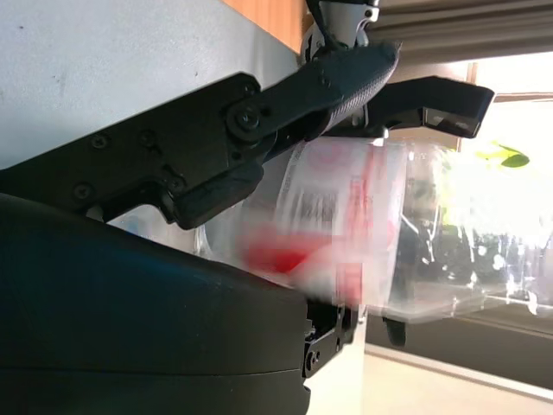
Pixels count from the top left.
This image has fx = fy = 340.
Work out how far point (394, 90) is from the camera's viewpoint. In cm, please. 25.0 centimeters
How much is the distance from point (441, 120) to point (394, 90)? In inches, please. 1.6 inches
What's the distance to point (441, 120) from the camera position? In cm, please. 24.5 centimeters
